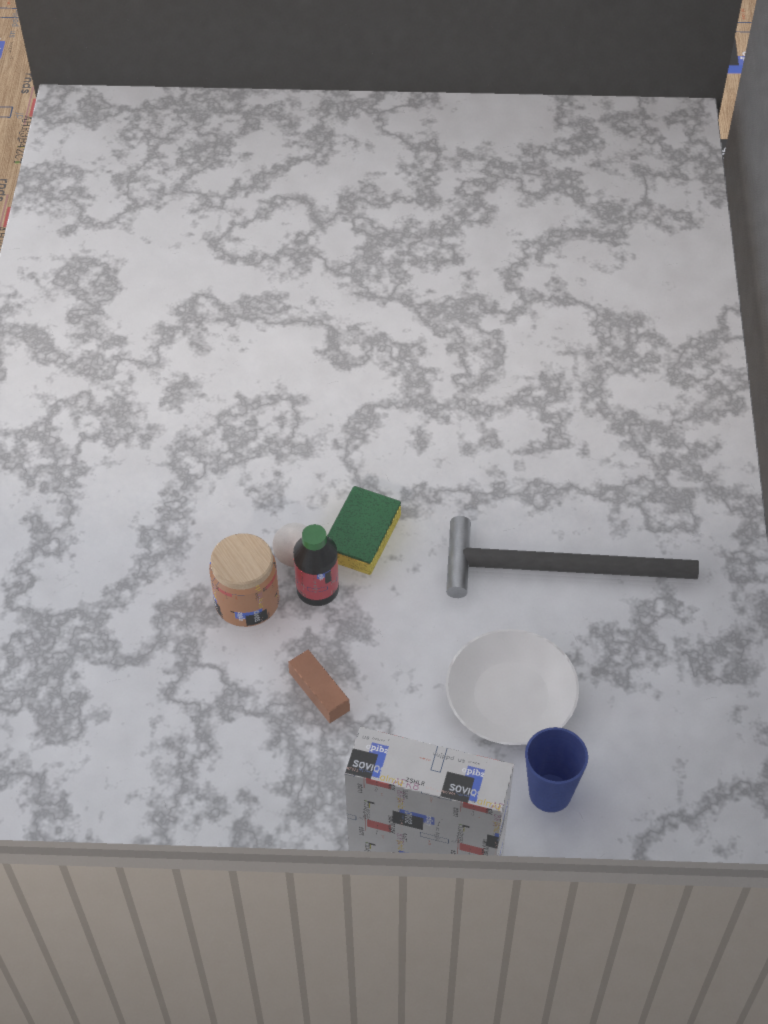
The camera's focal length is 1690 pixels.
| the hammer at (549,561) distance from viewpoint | 7 feet. |
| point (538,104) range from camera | 9 feet. |
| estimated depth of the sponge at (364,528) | 7 feet. |
